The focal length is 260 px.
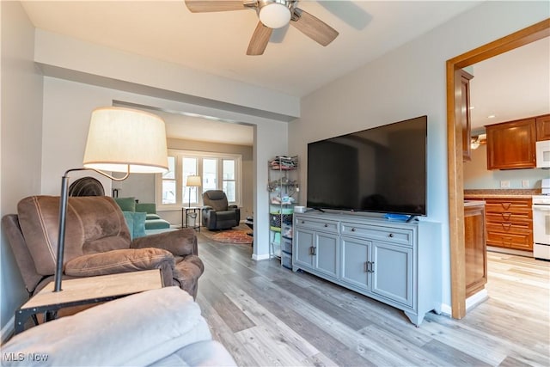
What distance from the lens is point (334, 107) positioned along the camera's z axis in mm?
3398

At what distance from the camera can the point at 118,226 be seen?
203cm

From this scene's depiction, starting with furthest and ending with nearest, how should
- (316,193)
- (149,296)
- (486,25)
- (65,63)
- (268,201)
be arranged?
(268,201) → (316,193) → (65,63) → (486,25) → (149,296)

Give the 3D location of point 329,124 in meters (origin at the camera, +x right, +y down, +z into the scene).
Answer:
(0.74, -0.80, 3.48)

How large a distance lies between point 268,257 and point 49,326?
3.48 metres

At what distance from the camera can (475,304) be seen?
7.73 ft

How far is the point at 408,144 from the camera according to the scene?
2285 millimetres

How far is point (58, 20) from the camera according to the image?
2209 mm

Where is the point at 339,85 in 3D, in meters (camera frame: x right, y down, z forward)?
(0.84, -1.27, 3.33)

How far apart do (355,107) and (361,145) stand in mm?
636

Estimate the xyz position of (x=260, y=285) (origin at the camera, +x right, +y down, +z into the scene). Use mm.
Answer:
(-158, 1142, 2867)

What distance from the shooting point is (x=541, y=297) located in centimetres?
250

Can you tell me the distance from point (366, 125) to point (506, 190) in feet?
12.7

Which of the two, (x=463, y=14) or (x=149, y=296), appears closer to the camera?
(x=149, y=296)

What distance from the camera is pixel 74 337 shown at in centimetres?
61

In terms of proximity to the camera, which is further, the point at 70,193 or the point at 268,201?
the point at 268,201

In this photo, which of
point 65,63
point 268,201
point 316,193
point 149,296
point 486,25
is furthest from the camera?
point 268,201

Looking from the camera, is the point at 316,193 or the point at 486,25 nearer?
the point at 486,25

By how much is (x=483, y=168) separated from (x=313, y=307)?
16.3 ft

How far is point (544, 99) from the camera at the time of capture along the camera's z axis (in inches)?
143

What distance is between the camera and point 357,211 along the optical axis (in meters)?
2.85

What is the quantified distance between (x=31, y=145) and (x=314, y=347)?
287 centimetres

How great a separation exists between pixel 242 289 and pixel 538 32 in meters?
3.21
